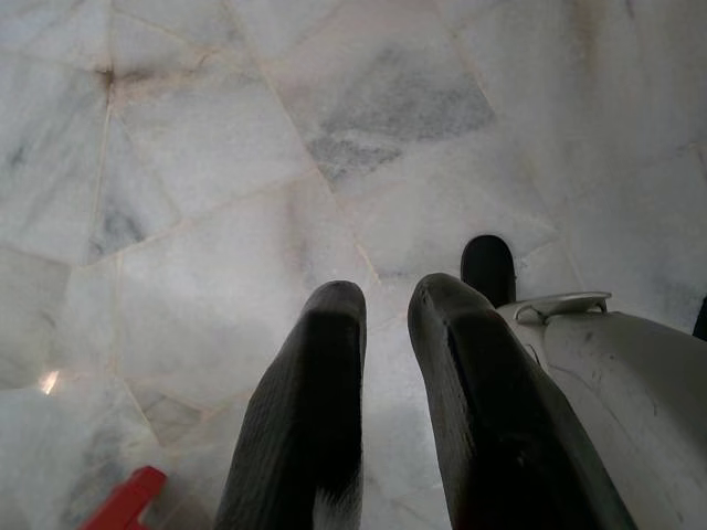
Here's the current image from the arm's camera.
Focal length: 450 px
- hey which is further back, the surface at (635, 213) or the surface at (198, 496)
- The surface at (198, 496)
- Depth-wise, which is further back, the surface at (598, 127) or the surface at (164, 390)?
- The surface at (164, 390)
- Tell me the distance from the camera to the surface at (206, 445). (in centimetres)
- 74.8 centimeters
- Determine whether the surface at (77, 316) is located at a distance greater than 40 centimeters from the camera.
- Yes
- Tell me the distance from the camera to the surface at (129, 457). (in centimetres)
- 77.9 centimeters
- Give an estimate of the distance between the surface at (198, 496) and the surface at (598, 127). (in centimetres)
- 85.3 centimeters
